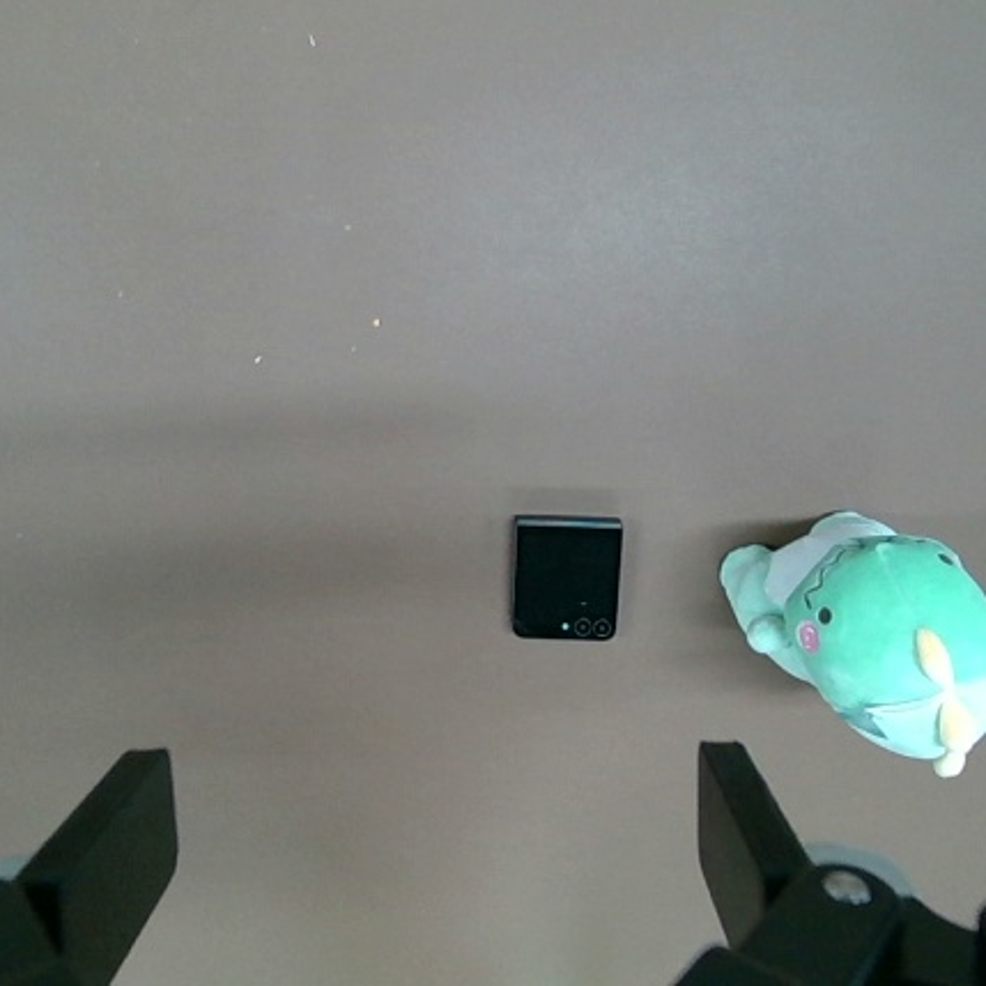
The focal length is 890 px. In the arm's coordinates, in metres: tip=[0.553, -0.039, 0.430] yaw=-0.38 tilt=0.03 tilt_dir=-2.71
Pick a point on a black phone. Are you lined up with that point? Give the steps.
Black phone: at (568, 559)
Where the gripper would land: (486, 438)
Offset right in the image ≈ 0.055 m
Offset up in the image ≈ -0.080 m
Image right, in the arm's axes = (cos(yaw), sin(yaw)) = (cos(-0.38), sin(-0.38)) = (0.929, -0.371)
Image up, in the arm's axes = (-sin(yaw), cos(yaw)) = (0.371, 0.929)
Move = offset right * image right + offset up * image up = 0.055 * (0.929, -0.371) + (-0.080) * (0.371, 0.929) = (0.021, -0.095) m
Target = tip + move = (0.553, -0.039) + (0.021, -0.095) = (0.574, -0.134) m
Length of the move = sqrt(0.021^2 + (-0.095)^2) = 0.097 m
Lined up (within 0.02 m)? 0.097 >= 0.02, so no
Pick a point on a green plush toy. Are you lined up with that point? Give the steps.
Green plush toy: at (869, 612)
Where the gripper would land: (486, 438)
Offset right in the image ≈ 0.190 m
Offset up in the image ≈ -0.064 m
Image right, in the arm's axes = (cos(yaw), sin(yaw)) = (cos(-0.38), sin(-0.38)) = (0.929, -0.371)
Image up, in the arm's axes = (-sin(yaw), cos(yaw)) = (0.371, 0.929)
Move = offset right * image right + offset up * image up = 0.190 * (0.929, -0.371) + (-0.064) * (0.371, 0.929) = (0.153, -0.130) m
Target = tip + move = (0.553, -0.039) + (0.153, -0.130) = (0.706, -0.169) m
Length of the move = sqrt(0.153^2 + (-0.130)^2) = 0.201 m
Lined up (within 0.02 m)? 0.201 >= 0.02, so no
